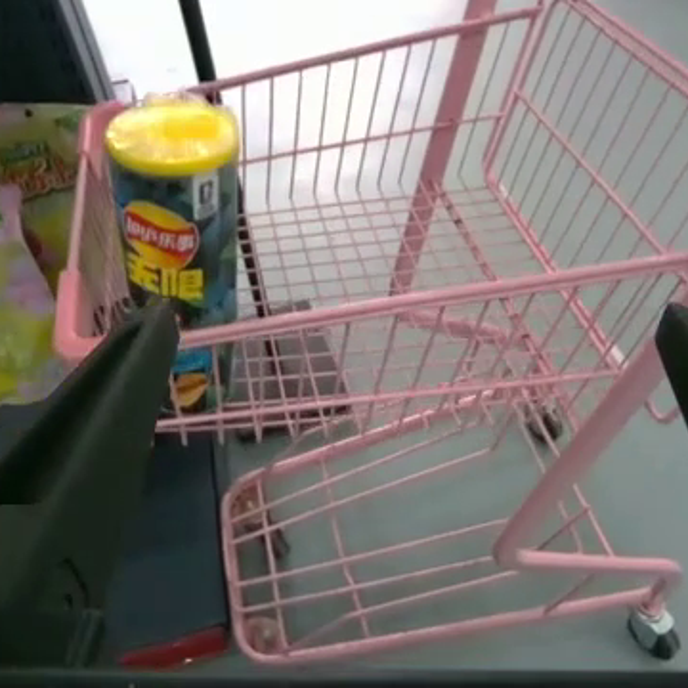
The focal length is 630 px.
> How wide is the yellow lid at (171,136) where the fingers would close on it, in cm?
6.5 centimeters
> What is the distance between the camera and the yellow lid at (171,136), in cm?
31.6 centimeters
